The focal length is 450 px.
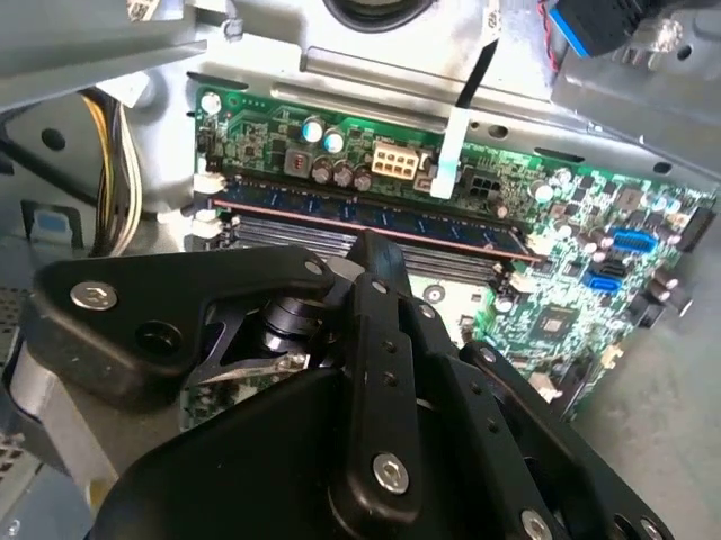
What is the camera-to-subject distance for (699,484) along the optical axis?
20.3 centimetres

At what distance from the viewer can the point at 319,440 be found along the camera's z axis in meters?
0.072

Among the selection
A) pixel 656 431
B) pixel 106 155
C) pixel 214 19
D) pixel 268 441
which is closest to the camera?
pixel 268 441

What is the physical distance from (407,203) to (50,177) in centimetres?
16.7

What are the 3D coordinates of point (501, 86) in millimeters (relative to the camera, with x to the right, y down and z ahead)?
(63, -82, 198)

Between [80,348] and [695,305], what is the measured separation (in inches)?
10.14

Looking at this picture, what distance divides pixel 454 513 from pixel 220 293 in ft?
0.183

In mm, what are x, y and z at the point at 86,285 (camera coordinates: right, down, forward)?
(-44, 3, 70)

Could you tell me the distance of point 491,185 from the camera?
0.193 meters

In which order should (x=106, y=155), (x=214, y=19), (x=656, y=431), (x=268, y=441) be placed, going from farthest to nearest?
(x=656, y=431)
(x=106, y=155)
(x=214, y=19)
(x=268, y=441)

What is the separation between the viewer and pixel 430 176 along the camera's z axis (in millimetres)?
183

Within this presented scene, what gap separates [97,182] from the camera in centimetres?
20.8

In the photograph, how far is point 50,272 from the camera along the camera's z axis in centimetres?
6.9

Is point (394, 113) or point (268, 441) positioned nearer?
point (268, 441)

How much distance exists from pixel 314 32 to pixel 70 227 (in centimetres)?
15.2

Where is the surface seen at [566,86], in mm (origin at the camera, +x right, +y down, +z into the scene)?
(87, -77, 186)

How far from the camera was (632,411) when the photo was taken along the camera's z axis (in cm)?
24.7

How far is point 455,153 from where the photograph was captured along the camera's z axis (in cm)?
18.0

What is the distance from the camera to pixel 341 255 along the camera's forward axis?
21.3cm

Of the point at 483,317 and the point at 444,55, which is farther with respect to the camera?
the point at 483,317

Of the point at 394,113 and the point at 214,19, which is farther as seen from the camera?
the point at 394,113

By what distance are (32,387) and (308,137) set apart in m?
0.140

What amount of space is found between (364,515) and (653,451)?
237 millimetres
